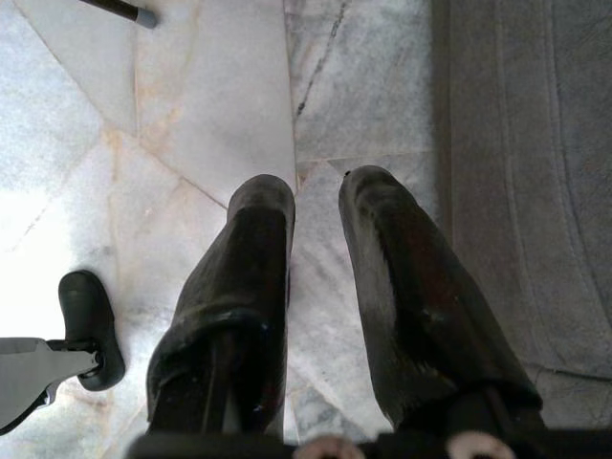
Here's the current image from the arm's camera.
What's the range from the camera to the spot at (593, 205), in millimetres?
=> Roughly 268mm.
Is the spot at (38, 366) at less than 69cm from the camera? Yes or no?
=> Yes
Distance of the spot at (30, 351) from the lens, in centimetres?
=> Estimated at 50.5cm.
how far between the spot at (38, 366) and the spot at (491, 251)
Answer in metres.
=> Around 0.570m.
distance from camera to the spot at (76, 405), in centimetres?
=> Its depth is about 64.5cm.
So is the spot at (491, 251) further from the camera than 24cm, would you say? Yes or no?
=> Yes
